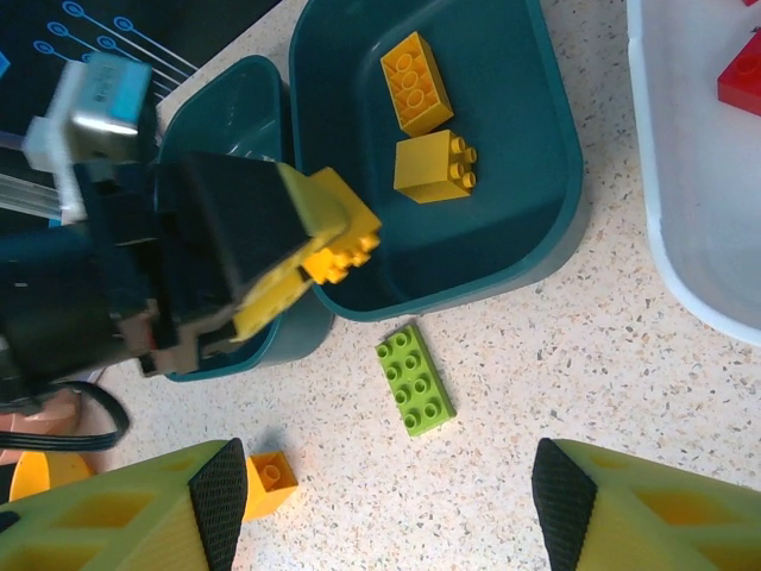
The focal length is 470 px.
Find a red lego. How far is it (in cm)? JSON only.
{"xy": [741, 77], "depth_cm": 20.4}
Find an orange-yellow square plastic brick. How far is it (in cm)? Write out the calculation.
Location: (410, 70)
Opposite edges: (390, 93), (439, 76)
Apparent span = √((439 - 390)² + (93 - 76)²) = 52 px
Actual span ≈ 3.6 cm
Depth = focal length · actual span / apparent span = 470 · 3.6 / 52 = 32.5 cm
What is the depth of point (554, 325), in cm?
25.6
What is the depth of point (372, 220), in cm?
22.2
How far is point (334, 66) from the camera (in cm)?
34.8
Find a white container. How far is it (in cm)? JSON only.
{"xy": [698, 143], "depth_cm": 22.7}
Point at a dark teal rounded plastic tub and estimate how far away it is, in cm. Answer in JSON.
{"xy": [239, 115], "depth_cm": 41.9}
